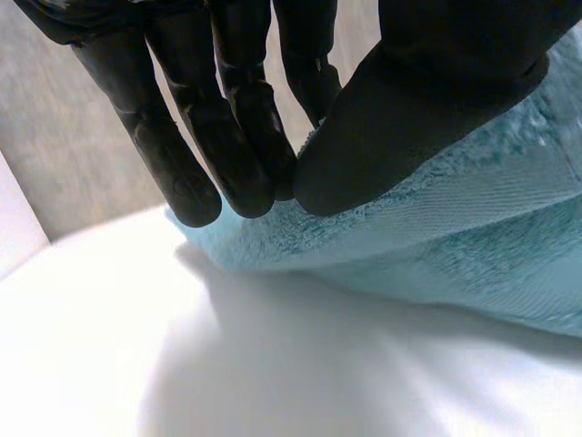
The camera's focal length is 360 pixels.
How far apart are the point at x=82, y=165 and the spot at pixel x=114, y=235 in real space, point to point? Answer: 15.9 cm
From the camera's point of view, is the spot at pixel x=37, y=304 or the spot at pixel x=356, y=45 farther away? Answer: the spot at pixel x=356, y=45
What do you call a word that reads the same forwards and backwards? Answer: It's called a palindrome.
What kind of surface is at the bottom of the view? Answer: A smooth white surface.
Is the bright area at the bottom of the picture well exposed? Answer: No, it's partly overexposed.
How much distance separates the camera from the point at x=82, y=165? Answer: 57.3 cm
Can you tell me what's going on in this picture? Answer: A black robotic hand is reaching down to a light blue, towel-like cloth on a white surface.
